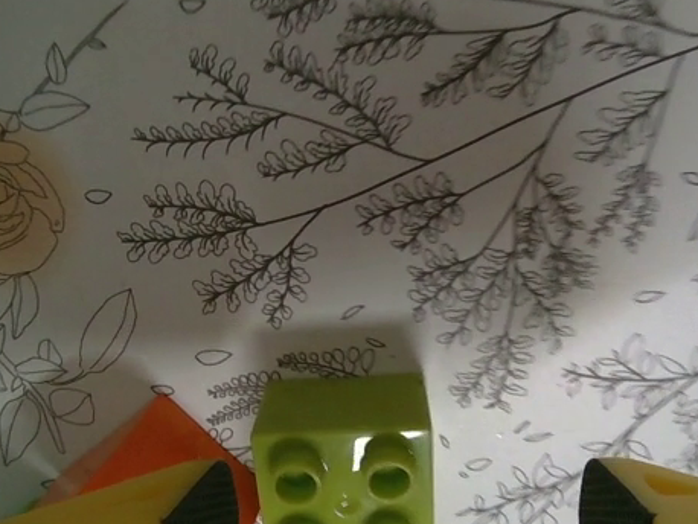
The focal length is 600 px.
Operator: If the orange brick at (148, 453) were knocked directly away from the light green brick at (343, 471), would it slide toward the right or left edge of the picture?
1: left
2: right
Robot: 1
Operator: If a wiper moved rightward across the whole photo, which would it pass later, the light green brick at (343, 471) or the orange brick at (148, 453)?
1: the light green brick
2: the orange brick
Robot: 1
